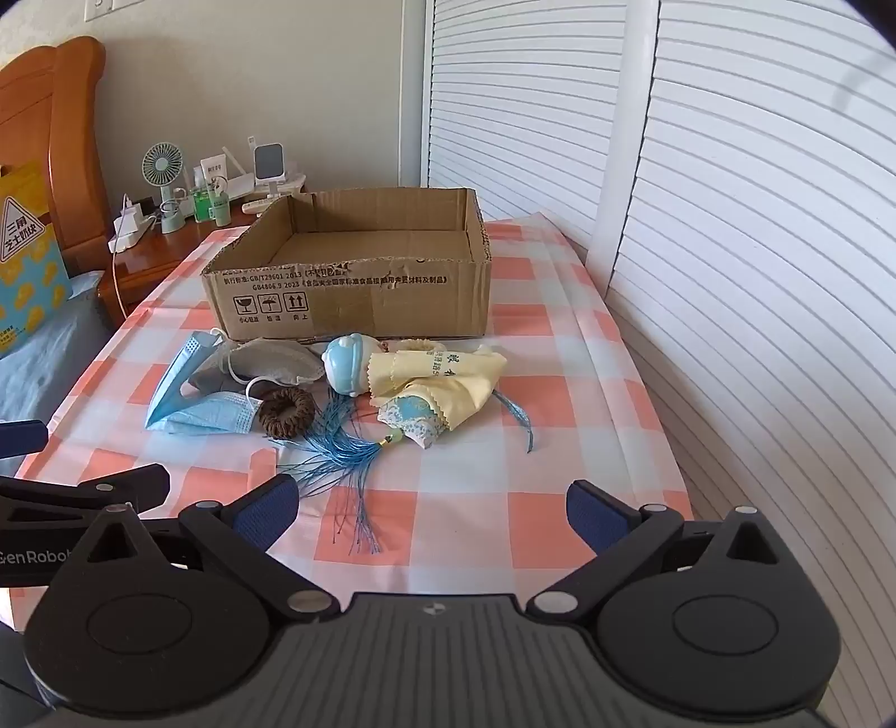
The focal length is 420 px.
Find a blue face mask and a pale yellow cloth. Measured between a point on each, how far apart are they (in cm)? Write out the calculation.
Blue face mask: at (172, 413), depth ≈ 26.8 cm
Pale yellow cloth: at (455, 382), depth ≈ 28.8 cm
Difference across the image ≈ 21.1 cm
Depth difference = 28.8 - 26.8 = 2.0 cm
Straight-line distance = √(difference across the image² + depth difference²) = √(21.1² + 2.0²) = 21.2 cm
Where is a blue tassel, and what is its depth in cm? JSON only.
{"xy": [511, 405], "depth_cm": 30.8}
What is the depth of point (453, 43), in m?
0.723
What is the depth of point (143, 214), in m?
0.779
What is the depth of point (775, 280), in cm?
26.9
